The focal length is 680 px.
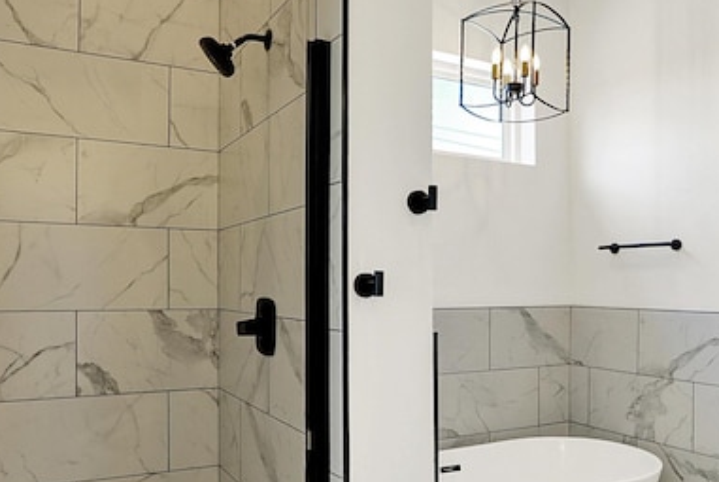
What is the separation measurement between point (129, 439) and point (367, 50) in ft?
5.27

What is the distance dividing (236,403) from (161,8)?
4.63 ft

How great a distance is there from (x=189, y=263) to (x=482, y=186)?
1.43 metres

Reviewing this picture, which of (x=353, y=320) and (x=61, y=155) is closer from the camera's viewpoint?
(x=353, y=320)

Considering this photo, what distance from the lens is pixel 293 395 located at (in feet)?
5.87

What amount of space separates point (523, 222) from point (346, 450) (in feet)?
6.81

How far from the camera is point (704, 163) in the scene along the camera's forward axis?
9.02ft

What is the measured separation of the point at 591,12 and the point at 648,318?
62.2 inches

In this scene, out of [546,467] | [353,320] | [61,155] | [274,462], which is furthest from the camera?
[546,467]

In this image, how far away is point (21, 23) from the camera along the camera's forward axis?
2.36 meters

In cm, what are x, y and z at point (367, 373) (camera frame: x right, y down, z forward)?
(2, 30, 155)

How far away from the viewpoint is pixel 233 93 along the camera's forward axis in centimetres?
245

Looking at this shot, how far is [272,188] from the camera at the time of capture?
2.00 m

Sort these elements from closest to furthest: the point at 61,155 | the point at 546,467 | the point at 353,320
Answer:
the point at 353,320, the point at 61,155, the point at 546,467

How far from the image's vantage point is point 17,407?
2.29m

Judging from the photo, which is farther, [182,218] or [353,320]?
[182,218]

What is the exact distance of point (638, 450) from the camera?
273 cm

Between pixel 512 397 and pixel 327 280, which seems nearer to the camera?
pixel 327 280

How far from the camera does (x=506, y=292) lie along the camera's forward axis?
3.24 meters

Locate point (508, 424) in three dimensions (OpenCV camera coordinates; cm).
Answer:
(71, 87, 316)

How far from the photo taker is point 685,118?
2853mm

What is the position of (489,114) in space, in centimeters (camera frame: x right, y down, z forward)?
(65, -62, 336)

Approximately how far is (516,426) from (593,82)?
175cm
